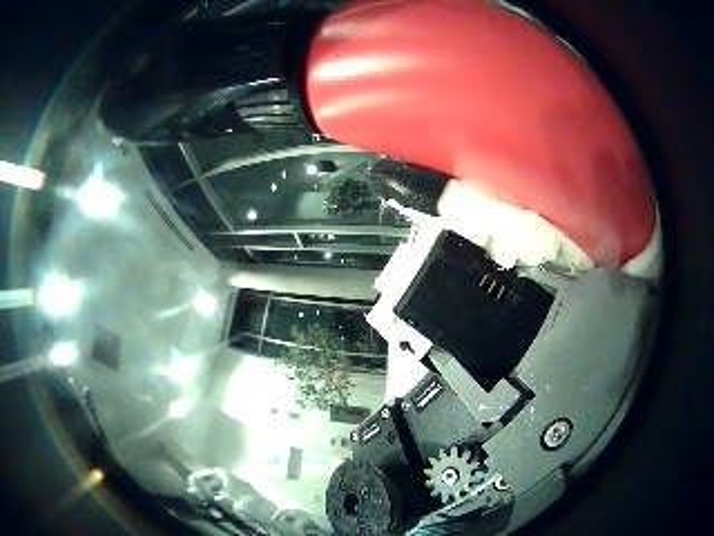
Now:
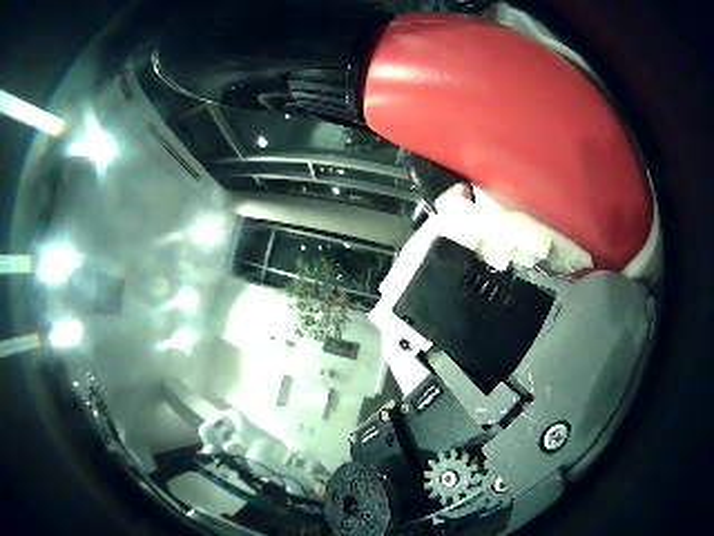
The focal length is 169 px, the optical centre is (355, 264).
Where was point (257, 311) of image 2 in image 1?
[256, 383]
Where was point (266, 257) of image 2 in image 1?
[262, 327]
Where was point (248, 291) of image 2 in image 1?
[246, 362]
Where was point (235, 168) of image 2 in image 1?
[227, 240]
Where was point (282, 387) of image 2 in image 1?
[291, 460]
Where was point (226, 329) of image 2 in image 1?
[224, 401]
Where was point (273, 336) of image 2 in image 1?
[274, 408]
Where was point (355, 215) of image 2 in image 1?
[346, 277]
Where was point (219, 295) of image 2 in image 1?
[216, 367]
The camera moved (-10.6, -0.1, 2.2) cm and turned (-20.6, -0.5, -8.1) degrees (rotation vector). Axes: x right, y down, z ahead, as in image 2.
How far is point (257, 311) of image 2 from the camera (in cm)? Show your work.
Match in image 1: (256, 383)
Lens distortion: too large to triangulate
Depth by eye ≈ 354.7 cm
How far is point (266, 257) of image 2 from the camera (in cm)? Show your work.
Match in image 1: (262, 327)
Lens distortion: too large to triangulate
Depth by eye ≈ 409.3 cm
